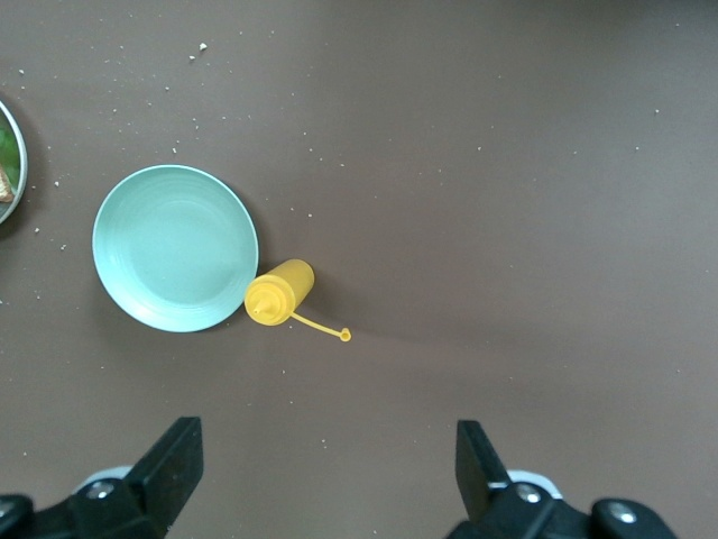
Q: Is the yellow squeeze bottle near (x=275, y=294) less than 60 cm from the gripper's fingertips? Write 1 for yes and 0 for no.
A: 1
